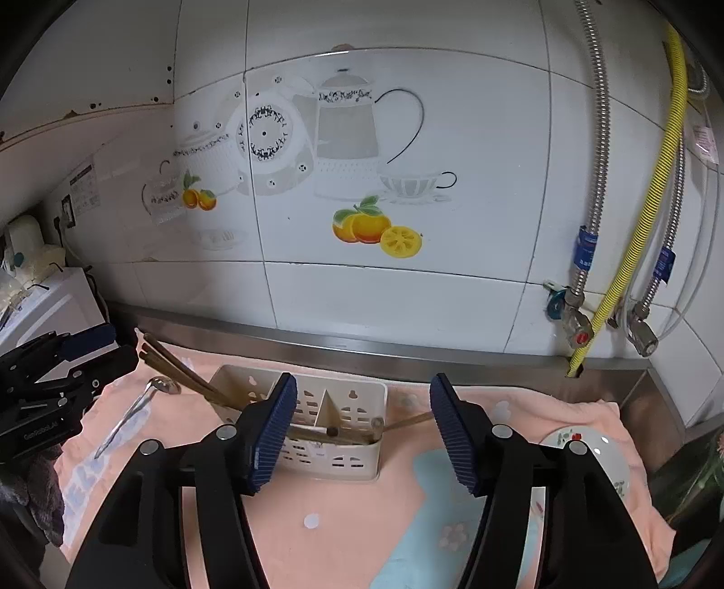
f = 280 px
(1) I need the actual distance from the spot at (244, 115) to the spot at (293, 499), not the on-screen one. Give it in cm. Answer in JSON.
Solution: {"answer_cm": 47.2}
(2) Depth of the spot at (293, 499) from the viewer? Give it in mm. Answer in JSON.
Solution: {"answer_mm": 291}
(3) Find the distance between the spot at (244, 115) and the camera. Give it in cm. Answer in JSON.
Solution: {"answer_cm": 24.4}
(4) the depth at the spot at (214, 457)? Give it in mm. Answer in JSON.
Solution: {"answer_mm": 64}
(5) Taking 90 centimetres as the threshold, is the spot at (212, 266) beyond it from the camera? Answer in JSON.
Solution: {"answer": false}
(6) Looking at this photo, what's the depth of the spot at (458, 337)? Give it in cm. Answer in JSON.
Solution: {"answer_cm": 35.2}
